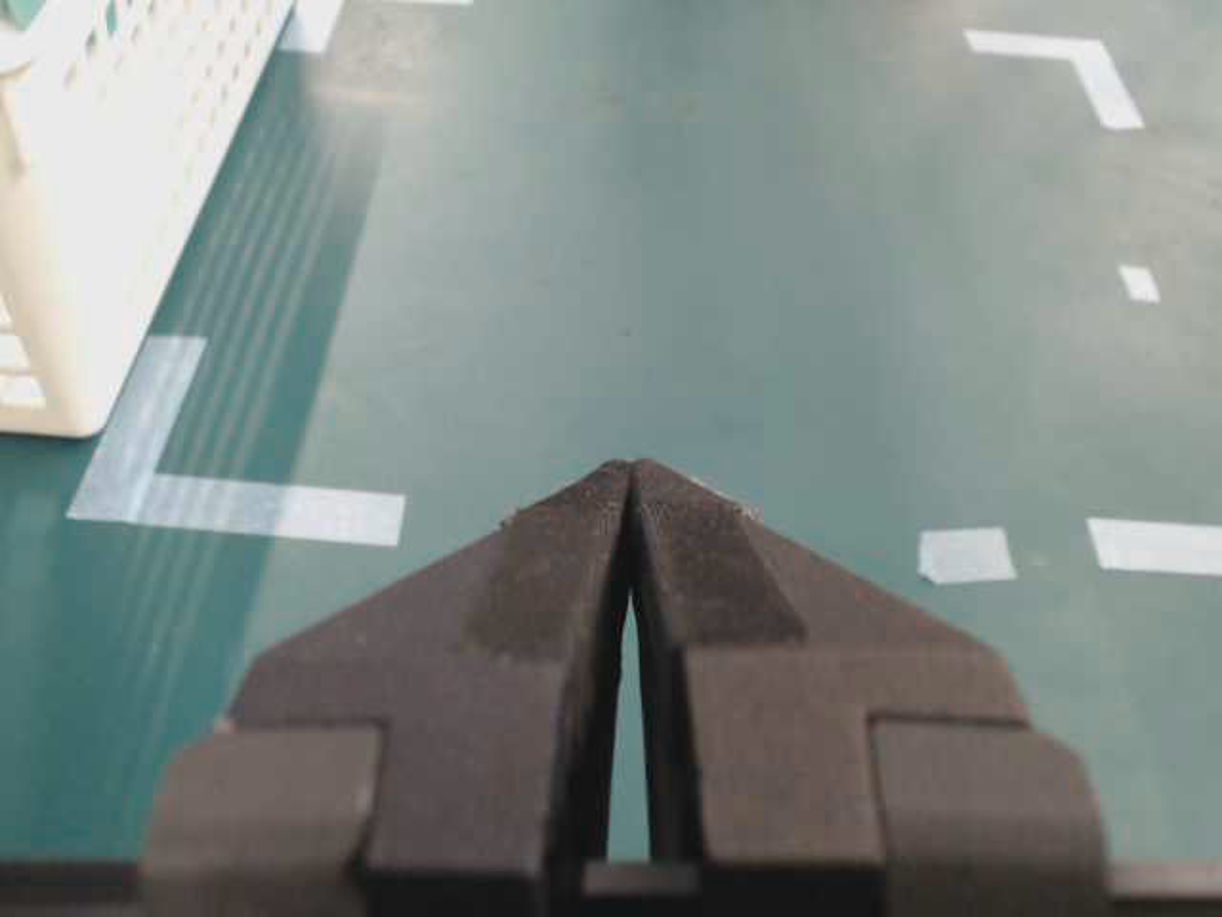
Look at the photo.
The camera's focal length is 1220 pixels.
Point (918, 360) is 0.0 centimeters above the tabletop.
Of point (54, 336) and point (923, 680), point (923, 680) is higher.
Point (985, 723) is 20.2 centimeters above the tabletop.
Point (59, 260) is 6.3 centimeters above the tabletop.
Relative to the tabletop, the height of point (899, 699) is 20.1 centimeters.
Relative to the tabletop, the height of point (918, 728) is 20.2 centimeters.
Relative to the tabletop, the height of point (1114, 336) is 0.0 centimeters.
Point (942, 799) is 20.3 centimeters above the tabletop.
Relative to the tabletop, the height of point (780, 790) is 20.1 centimeters.
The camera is 25.7 centimeters above the tabletop.
